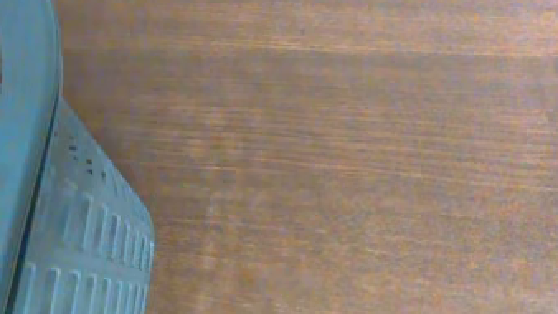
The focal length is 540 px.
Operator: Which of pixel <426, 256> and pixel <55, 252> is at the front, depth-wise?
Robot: That's pixel <55, 252>.
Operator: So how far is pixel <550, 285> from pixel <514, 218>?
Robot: I'd say 51 mm.
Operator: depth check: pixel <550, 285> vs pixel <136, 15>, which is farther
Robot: Pixel <136, 15> is farther.
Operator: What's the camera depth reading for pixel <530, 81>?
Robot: About 435 mm from the camera.
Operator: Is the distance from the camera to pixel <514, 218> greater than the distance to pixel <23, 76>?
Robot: yes
